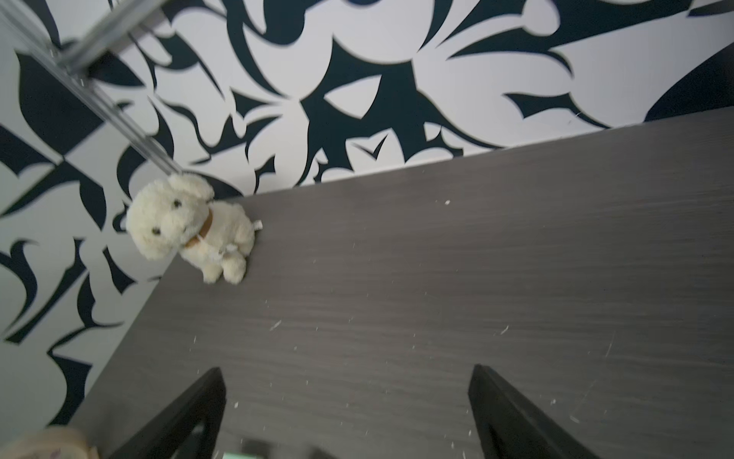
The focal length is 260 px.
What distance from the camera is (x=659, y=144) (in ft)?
1.193

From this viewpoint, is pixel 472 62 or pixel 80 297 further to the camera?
pixel 80 297

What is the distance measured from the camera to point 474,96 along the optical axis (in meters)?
0.448

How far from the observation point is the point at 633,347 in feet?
0.834

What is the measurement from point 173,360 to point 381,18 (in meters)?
0.690

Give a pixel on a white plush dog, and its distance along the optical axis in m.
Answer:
(186,231), 0.442 m

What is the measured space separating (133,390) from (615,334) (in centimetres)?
78.2

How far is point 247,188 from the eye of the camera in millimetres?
791

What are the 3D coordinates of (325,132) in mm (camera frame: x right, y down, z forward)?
(-68, -207, 578)

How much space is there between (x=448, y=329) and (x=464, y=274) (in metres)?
0.077

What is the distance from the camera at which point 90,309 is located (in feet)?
1.909

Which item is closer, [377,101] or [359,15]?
[359,15]

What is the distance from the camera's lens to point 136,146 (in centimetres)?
67.8

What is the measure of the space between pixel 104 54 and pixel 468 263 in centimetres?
84.5

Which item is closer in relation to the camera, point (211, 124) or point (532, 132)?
point (532, 132)

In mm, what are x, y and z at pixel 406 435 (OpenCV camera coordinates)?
(58, 214, 288)

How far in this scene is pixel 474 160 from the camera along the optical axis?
0.493 metres

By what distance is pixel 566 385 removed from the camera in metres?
0.259
